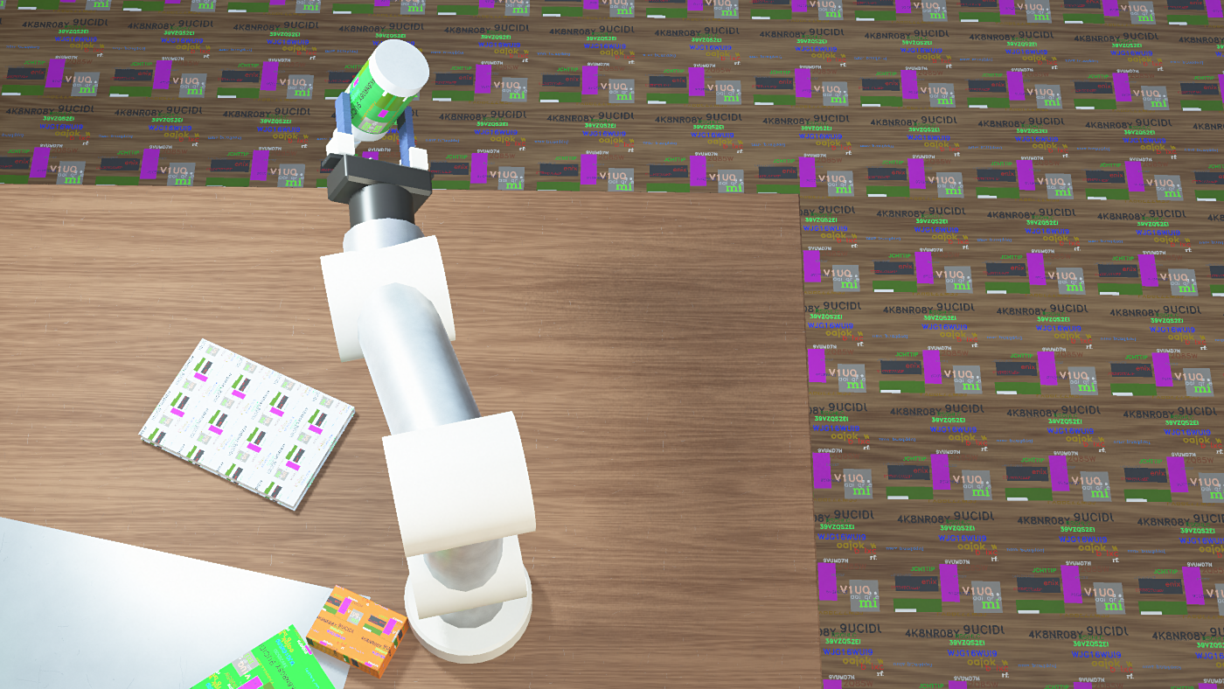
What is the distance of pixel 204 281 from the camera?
8.017ft

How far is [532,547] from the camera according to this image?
2.280 meters

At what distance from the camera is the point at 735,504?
2.309m

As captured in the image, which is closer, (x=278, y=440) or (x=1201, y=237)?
(x=278, y=440)

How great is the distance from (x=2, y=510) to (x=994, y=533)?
1.693 meters

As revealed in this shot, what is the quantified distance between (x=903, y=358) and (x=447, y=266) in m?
1.245

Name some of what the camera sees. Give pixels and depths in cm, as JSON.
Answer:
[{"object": "bottle", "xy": [385, 88], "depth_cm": 205.5}, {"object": "book", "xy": [247, 424], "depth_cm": 233.5}]

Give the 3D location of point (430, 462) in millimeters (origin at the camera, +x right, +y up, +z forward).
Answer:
(-157, -103, 1718)

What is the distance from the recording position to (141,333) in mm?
2407

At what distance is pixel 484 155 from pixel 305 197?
3.868 feet

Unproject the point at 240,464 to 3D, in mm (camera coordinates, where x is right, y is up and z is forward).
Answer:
(-433, -140, 2310)

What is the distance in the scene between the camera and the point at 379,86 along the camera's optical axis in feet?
6.747

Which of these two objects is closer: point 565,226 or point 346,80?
point 565,226

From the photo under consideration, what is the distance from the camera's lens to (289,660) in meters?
2.201

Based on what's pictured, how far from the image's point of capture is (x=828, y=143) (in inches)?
145.04

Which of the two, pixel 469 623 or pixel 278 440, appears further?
pixel 278 440

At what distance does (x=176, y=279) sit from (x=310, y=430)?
28.1 cm

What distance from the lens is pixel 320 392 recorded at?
2.358 m
